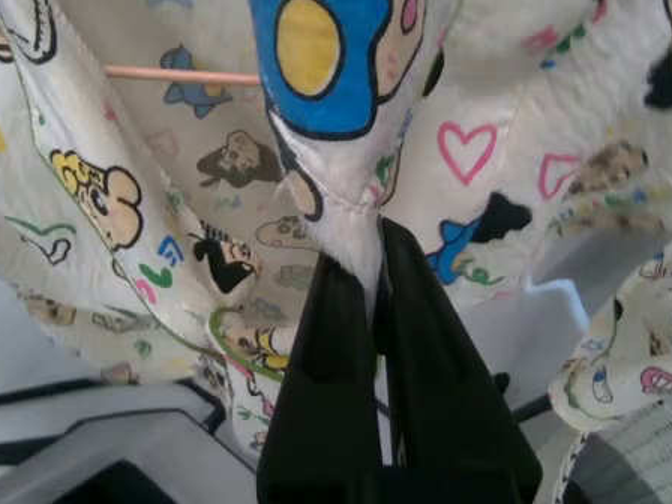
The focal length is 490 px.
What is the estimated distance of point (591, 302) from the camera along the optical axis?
1360 millimetres

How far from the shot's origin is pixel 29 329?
1048 millimetres

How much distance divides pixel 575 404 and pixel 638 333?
11.6 centimetres

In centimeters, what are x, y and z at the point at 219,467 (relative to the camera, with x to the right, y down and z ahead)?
(-17.9, 33.0, 74.8)

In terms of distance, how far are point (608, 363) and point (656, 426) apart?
1.256 feet

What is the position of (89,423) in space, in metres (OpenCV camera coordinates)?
(-0.392, 0.272, 0.763)

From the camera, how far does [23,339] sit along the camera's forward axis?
103.4 cm

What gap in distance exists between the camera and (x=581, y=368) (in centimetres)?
56.5

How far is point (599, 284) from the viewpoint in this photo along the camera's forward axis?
134.1 centimetres

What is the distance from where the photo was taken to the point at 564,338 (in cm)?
131.9

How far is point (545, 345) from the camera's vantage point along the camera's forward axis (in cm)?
130.0

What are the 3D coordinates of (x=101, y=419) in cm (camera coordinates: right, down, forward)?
(-37.3, 26.5, 76.4)

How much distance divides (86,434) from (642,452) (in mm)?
897

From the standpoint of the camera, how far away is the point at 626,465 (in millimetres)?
846

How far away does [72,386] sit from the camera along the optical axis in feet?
3.260
